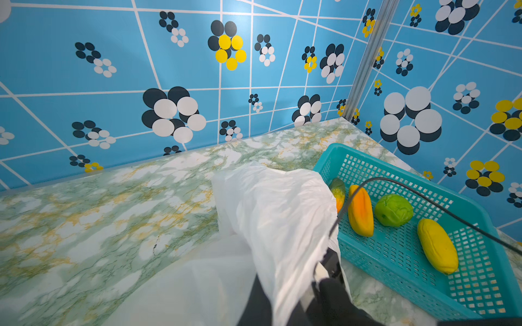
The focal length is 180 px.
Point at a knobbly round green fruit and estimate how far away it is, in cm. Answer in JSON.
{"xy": [394, 209], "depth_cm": 42.1}
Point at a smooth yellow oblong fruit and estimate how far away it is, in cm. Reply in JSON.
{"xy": [439, 249], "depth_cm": 37.1}
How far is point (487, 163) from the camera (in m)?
0.514
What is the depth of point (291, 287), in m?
0.074
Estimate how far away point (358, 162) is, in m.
0.495
